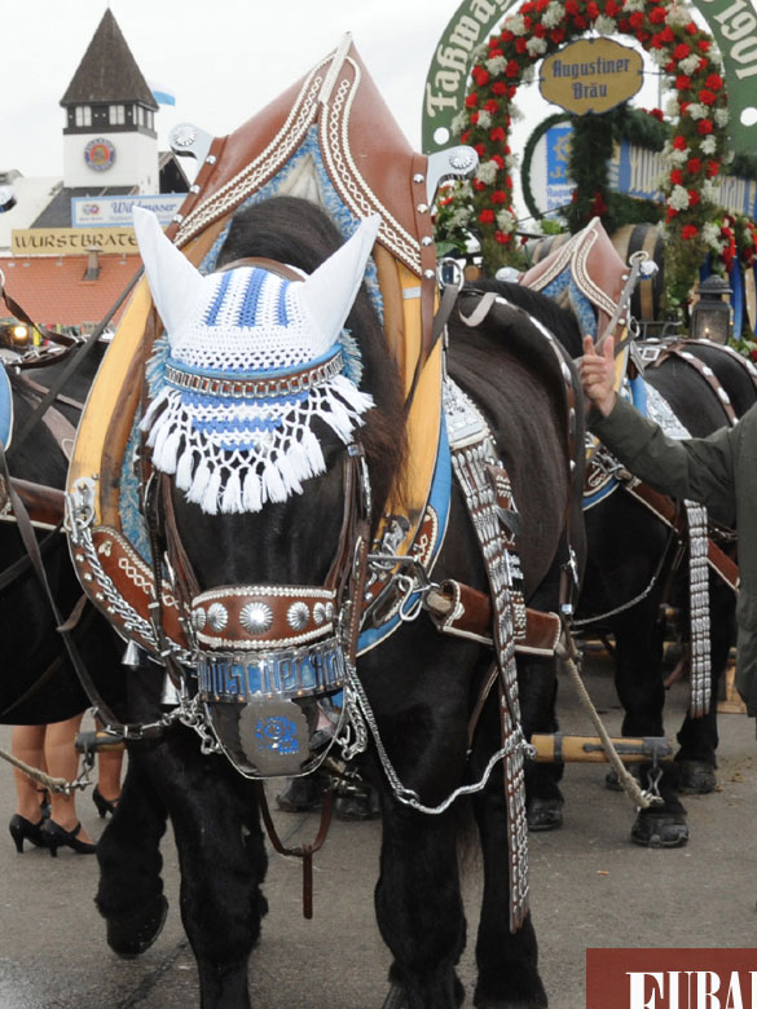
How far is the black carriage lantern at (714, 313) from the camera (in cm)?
785.2
